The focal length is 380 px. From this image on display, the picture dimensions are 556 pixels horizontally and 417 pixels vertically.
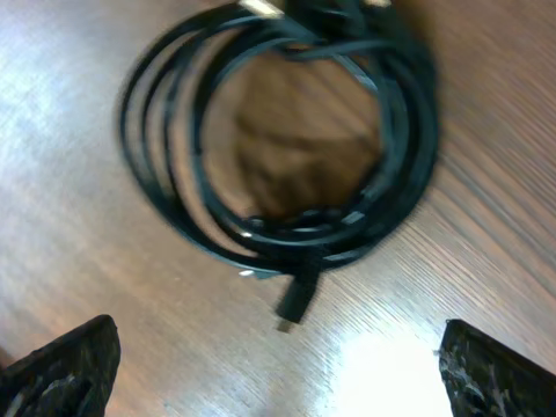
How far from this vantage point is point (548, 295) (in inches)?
7.72

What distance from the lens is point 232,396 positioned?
0.26 meters

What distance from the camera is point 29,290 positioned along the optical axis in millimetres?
276

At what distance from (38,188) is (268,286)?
166mm

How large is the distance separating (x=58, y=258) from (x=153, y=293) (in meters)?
0.07

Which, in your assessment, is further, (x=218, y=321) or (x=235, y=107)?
(x=218, y=321)

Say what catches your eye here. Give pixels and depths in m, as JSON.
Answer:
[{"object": "coil", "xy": [297, 232], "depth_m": 0.181}, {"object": "small plug", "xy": [294, 304], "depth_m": 0.174}]

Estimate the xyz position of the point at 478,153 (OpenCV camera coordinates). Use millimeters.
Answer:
(100, -27, 185)

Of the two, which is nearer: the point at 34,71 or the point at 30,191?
the point at 34,71

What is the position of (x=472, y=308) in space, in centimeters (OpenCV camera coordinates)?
(10.8, 5.6, 20.7)

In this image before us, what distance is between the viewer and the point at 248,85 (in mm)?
201

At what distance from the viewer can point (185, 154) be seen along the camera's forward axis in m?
0.22

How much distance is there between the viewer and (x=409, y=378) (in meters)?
0.23

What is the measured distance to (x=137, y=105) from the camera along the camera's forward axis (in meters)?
0.21

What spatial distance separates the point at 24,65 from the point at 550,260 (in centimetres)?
31.7

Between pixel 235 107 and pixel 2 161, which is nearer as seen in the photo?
pixel 235 107

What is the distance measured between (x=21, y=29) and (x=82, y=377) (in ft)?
0.75

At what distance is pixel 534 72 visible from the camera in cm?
17.1
